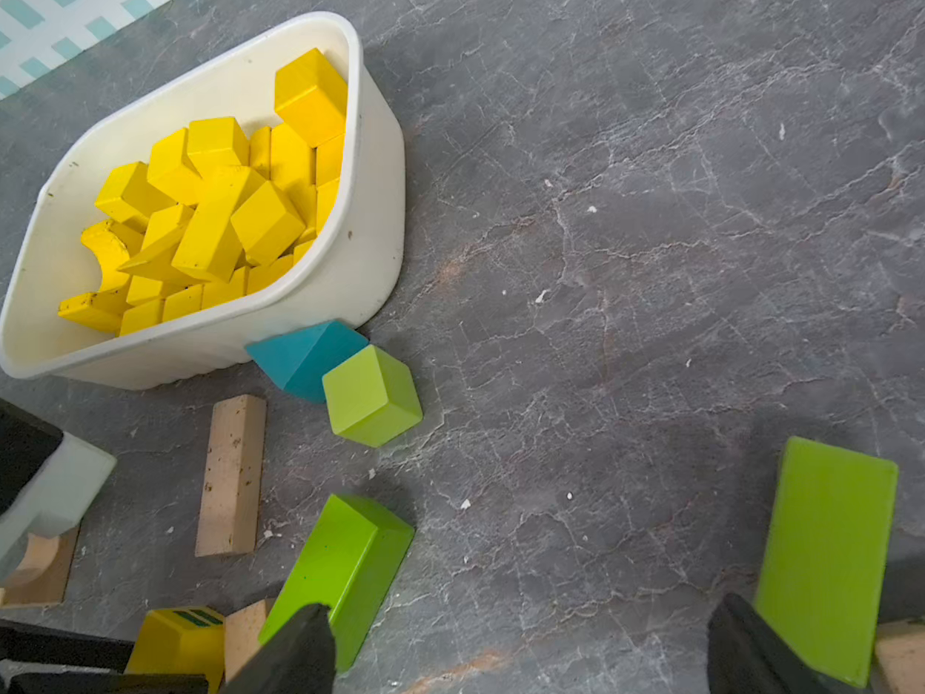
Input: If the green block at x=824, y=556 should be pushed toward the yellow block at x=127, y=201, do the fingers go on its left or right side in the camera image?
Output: right
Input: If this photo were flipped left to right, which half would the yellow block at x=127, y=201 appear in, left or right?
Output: right
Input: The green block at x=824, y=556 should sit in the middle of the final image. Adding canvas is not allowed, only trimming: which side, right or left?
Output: left
